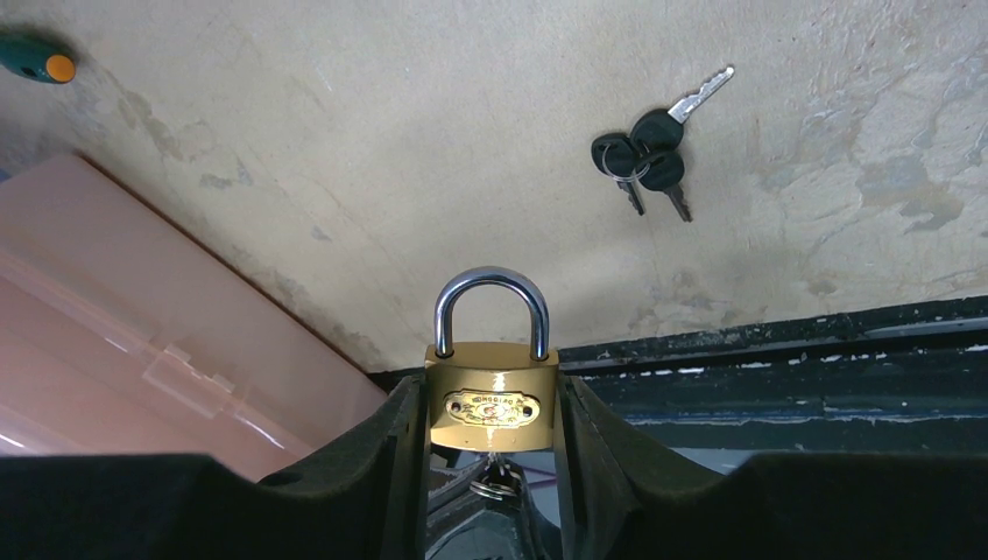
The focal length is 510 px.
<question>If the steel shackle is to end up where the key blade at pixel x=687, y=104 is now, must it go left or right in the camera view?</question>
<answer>Right.</answer>
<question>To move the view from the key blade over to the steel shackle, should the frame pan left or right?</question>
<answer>Left.</answer>
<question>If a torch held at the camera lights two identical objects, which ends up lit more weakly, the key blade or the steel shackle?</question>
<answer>The key blade.</answer>
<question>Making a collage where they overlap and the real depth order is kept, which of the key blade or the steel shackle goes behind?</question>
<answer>The key blade.</answer>
